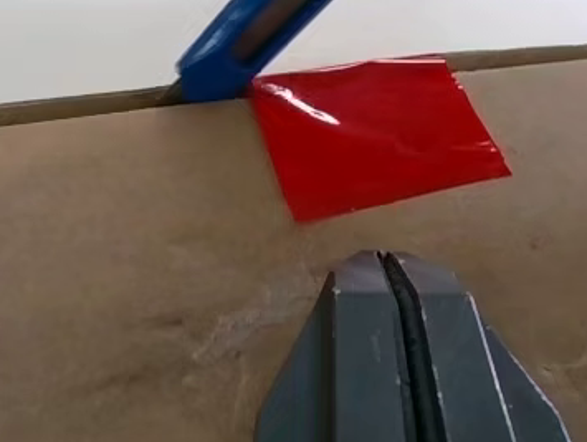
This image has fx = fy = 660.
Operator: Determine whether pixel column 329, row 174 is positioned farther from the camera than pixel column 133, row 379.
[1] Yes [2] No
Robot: [1]
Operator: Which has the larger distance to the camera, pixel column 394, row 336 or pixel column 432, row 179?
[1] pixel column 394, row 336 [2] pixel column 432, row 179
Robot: [2]
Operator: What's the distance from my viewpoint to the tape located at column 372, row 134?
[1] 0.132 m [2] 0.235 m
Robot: [1]
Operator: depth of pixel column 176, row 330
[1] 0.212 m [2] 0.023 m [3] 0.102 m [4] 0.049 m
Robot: [3]
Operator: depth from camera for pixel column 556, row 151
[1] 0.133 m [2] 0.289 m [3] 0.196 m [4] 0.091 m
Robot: [1]
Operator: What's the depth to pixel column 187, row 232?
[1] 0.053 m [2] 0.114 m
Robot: [2]
